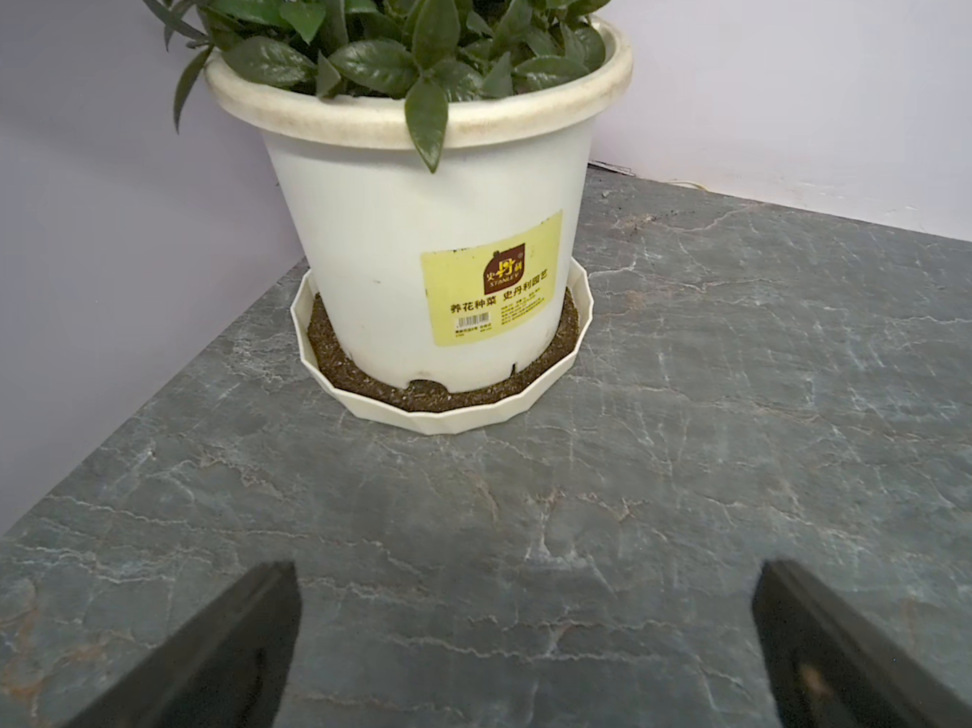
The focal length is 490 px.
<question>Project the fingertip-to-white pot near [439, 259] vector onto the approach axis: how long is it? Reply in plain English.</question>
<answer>4.3 inches along the approach axis.</answer>
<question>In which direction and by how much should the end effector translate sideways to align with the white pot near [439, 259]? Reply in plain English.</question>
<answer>My estimate is 1.1 inches left.</answer>
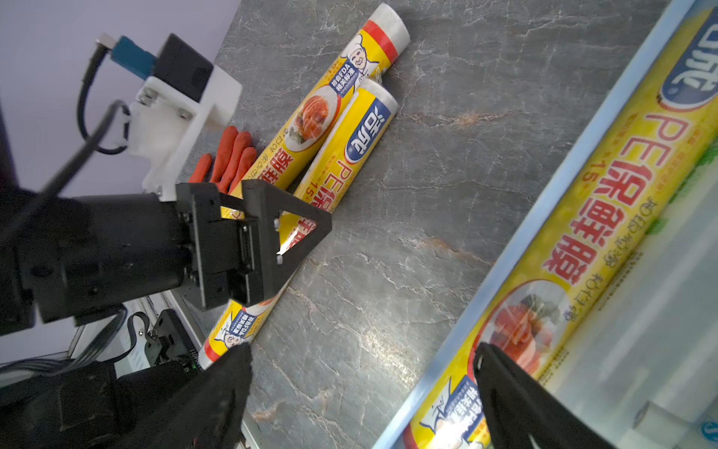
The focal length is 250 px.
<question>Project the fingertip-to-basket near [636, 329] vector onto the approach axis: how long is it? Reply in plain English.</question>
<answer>0.8 inches along the approach axis.</answer>
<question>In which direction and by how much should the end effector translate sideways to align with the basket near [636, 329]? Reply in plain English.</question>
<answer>My estimate is 5.0 inches right.</answer>
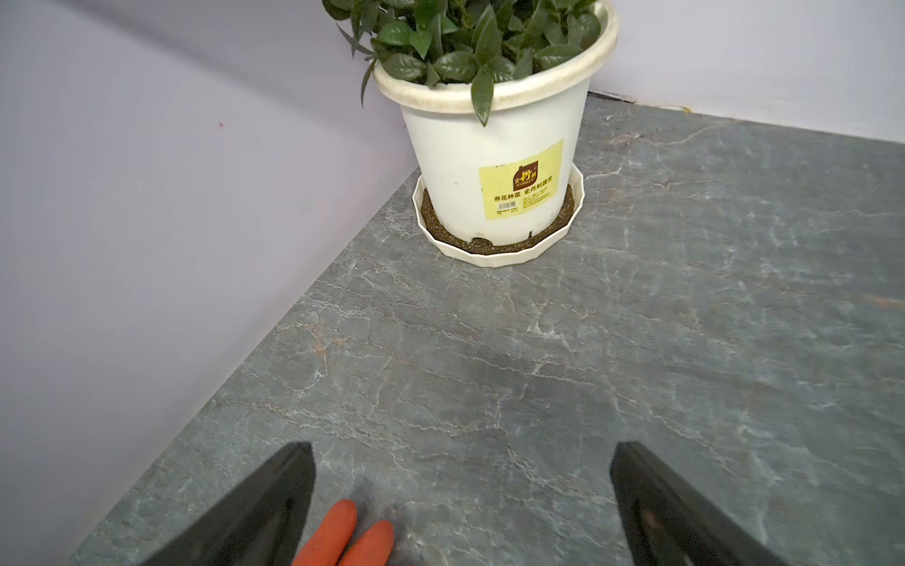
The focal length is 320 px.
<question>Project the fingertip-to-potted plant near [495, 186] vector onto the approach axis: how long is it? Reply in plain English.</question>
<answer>6.8 inches along the approach axis.</answer>
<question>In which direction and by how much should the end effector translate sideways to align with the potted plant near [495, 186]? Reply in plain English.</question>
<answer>My estimate is 1.2 inches right.</answer>
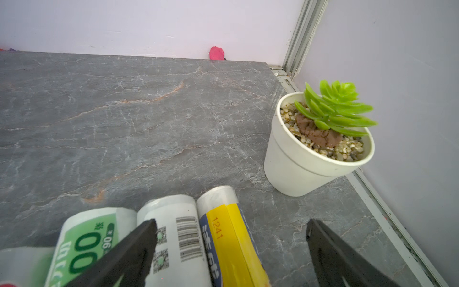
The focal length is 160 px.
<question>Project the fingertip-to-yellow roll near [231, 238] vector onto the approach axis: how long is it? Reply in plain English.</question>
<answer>0.6 inches along the approach axis.</answer>
